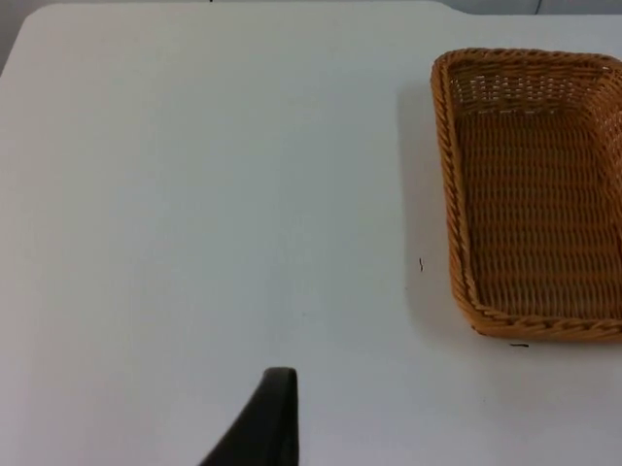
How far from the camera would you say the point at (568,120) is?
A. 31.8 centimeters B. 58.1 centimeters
B. 58.1 centimeters
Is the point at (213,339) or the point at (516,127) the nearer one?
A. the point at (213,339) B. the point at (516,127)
A. the point at (213,339)
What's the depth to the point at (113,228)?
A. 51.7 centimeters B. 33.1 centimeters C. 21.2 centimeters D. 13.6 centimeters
A. 51.7 centimeters
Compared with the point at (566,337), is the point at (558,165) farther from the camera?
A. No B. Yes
B. Yes
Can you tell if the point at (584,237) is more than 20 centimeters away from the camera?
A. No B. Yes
B. Yes
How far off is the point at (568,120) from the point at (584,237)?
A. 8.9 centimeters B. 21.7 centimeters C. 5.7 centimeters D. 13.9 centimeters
D. 13.9 centimeters
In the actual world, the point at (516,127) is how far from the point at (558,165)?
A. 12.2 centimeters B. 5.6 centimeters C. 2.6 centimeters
B. 5.6 centimeters
